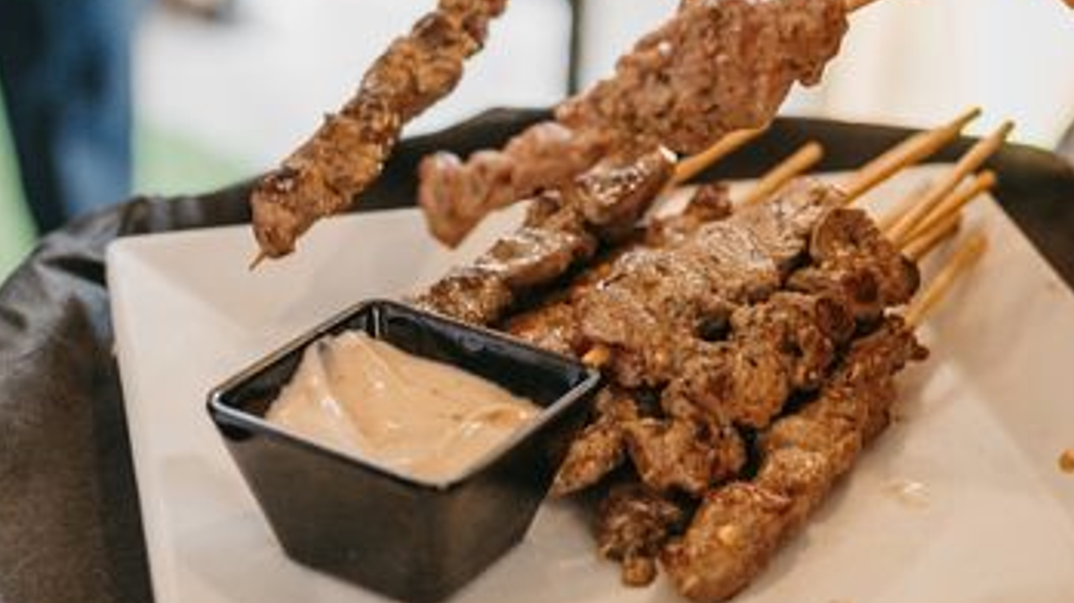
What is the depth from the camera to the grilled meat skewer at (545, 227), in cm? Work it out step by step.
Edges: (449, 318), (668, 152)
Real size across the line of sight ≈ 8.1 cm
Size in pixels = sqrt((668 - 449)^2 + (318 - 152)^2) = 275 px
Focal length ≈ 1800 px
Distance from the camera = focal length * real size / size in pixels = 1800 * 8.1 / 275 = 53.0 cm
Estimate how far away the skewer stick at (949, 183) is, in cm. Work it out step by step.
Edges: (886, 237), (1014, 125)
Real size across the line of sight ≈ 5.2 cm
Size in pixels = sqrt((1014 - 886)^2 + (237 - 125)^2) = 170 px
Distance from the camera = focal length * real size / size in pixels = 1800 * 5.2 / 170 = 55.1 cm
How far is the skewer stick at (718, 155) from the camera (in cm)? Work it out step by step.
Edges: (676, 184), (765, 125)
Real size across the line of sight ≈ 3.5 cm
Size in pixels = sqrt((765 - 676)^2 + (184 - 125)^2) = 107 px
Distance from the camera = focal length * real size / size in pixels = 1800 * 3.5 / 107 = 58.9 cm
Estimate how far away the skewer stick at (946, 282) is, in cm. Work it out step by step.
Edges: (983, 231), (909, 328)
Real size across the line of sight ≈ 3.7 cm
Size in pixels = sqrt((983 - 909)^2 + (328 - 231)^2) = 122 px
Distance from the camera = focal length * real size / size in pixels = 1800 * 3.7 / 122 = 54.6 cm
